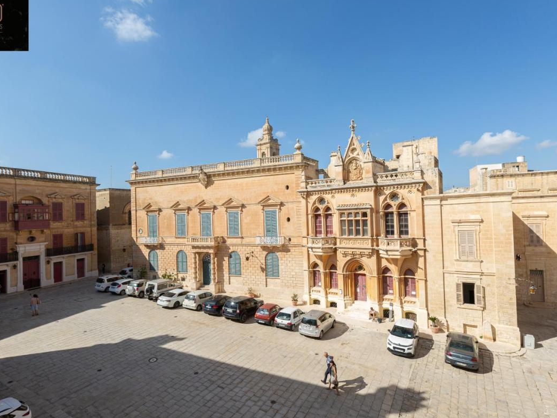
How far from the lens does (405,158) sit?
23.9 meters

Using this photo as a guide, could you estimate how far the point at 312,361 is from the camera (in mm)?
15615

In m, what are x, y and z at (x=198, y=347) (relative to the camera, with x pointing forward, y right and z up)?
(17.52, -4.83, -8.36)

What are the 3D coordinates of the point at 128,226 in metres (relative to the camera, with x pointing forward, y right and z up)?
(41.40, -21.06, -2.54)

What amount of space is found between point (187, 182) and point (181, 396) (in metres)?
22.1

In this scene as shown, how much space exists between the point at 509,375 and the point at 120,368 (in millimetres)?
19771

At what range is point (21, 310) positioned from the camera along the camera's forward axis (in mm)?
24297

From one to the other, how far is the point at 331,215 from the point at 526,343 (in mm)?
14668

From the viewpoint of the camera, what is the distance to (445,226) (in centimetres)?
1929

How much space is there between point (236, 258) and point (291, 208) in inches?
299

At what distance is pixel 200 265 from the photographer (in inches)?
1183

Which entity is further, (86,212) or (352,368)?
(86,212)

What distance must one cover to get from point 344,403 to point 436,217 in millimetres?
13371

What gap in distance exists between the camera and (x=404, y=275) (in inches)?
821

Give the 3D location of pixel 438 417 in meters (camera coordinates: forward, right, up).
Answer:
(11.17, 6.38, -8.26)

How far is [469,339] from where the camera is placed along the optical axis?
15.4 m

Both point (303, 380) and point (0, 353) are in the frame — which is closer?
point (303, 380)

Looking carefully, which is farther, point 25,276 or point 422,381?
point 25,276

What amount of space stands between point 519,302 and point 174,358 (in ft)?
91.7

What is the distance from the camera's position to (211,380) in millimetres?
13924

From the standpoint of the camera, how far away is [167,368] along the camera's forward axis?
599 inches

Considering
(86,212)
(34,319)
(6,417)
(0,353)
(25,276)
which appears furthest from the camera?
(86,212)

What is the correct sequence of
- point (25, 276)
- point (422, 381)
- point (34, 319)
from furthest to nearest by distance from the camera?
point (25, 276)
point (34, 319)
point (422, 381)
